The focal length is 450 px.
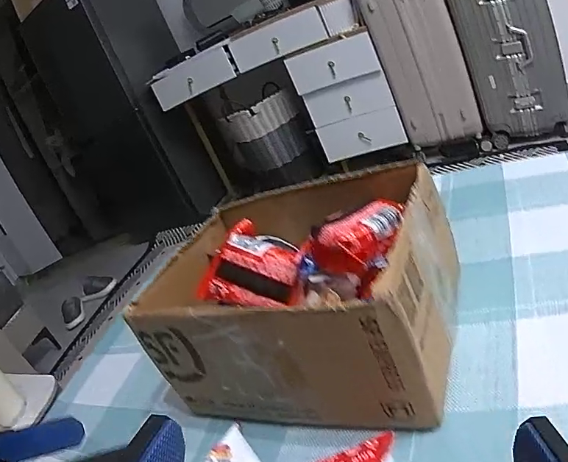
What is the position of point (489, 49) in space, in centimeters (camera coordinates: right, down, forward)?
(86.7, -84.1, 174.9)

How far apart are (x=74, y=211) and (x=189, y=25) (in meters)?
1.473

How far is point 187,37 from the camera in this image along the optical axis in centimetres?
243.5

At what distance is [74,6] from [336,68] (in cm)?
136.3

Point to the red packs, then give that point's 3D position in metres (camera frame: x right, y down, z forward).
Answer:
(255, 273), at (-0.021, 0.031, 0.337)

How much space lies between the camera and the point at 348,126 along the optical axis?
215.8 centimetres

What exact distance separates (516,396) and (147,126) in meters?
2.213

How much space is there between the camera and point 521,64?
1.711 m

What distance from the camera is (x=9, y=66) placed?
7.991ft

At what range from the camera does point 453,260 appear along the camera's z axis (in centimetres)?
35.8

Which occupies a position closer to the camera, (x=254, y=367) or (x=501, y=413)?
(x=501, y=413)

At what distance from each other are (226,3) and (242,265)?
91.27 inches

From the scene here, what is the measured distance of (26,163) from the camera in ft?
9.338

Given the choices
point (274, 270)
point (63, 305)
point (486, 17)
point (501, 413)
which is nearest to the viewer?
point (501, 413)

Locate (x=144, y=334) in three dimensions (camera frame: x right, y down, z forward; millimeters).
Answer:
(-107, 75, 326)

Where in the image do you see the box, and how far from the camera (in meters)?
(310, 364), 0.263 meters

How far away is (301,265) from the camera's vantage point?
0.336 meters

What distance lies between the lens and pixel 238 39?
6.418ft

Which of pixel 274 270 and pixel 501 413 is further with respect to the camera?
pixel 274 270
